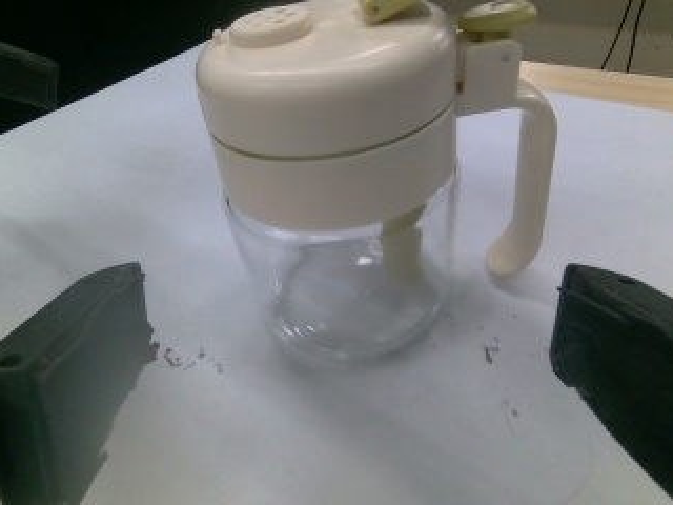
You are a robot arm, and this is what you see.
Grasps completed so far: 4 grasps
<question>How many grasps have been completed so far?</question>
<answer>4 grasps</answer>
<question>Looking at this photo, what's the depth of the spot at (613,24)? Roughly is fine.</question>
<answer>48 in.</answer>
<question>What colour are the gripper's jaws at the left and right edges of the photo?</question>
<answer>Black</answer>
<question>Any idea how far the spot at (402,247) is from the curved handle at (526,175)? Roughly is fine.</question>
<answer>2 in.</answer>
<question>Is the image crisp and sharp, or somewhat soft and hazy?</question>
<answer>Somewhat soft and hazy</answer>
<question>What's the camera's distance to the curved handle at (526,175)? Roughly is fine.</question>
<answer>7 in.</answer>
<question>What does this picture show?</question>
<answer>A clear glass container with a cream lid and handle stands on a white table between two dark gripper jaws.</answer>
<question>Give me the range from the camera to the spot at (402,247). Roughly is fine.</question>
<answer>6 in.</answer>
